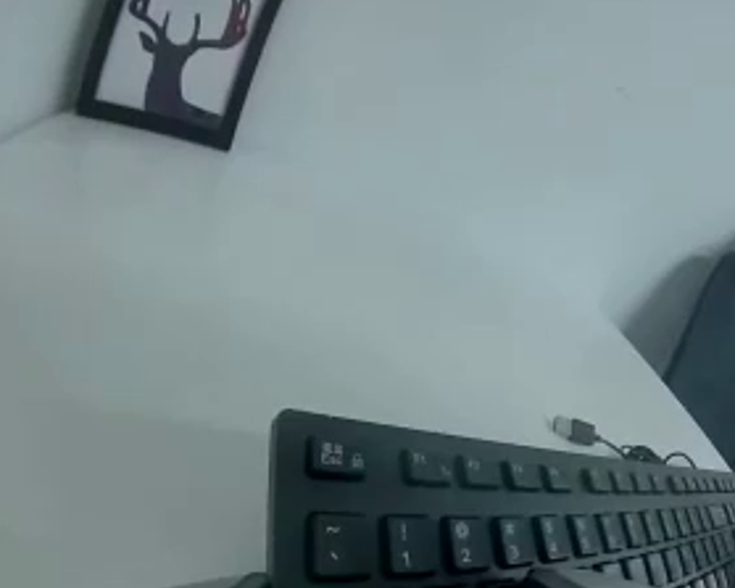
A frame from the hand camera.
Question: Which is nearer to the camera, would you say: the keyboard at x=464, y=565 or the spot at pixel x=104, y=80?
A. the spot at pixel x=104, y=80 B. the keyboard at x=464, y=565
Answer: B

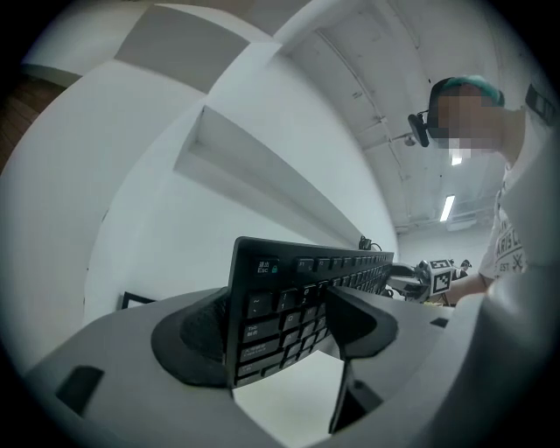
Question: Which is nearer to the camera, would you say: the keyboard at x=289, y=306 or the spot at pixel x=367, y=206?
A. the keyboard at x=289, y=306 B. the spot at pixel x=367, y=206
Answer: A

